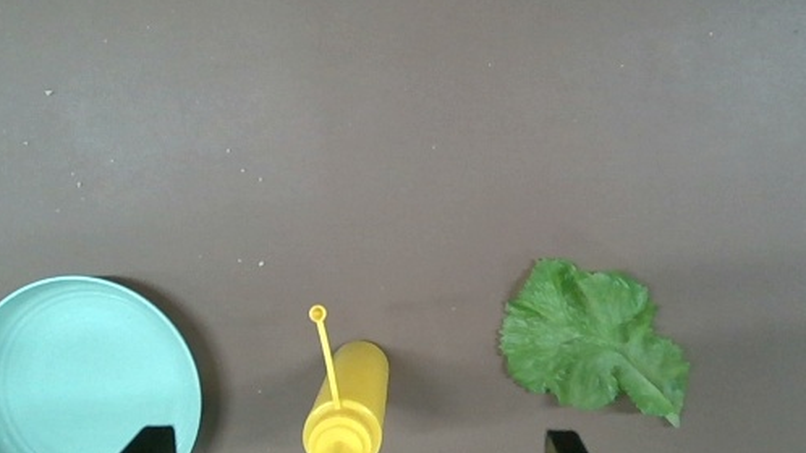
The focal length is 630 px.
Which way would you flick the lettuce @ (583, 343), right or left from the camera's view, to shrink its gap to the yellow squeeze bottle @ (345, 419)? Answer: left
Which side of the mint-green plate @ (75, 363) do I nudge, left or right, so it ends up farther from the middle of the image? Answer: right
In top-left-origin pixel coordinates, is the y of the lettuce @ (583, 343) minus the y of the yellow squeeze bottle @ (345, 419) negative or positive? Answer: negative
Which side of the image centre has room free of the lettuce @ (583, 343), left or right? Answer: left
